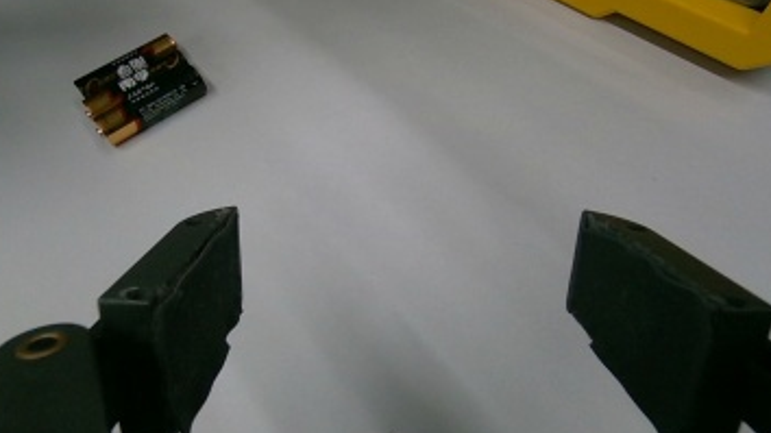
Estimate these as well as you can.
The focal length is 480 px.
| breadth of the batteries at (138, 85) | 0.050 metres |
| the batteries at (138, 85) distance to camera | 0.216 metres |
